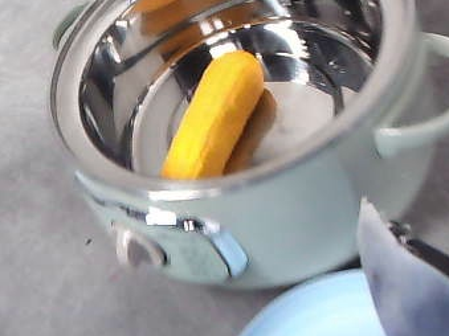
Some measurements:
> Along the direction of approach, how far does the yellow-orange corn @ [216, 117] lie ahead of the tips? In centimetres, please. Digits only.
26.7
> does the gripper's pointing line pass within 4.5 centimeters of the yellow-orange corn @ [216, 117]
No
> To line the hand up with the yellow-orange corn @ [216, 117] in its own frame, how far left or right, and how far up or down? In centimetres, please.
right by 4.1, down by 7.8
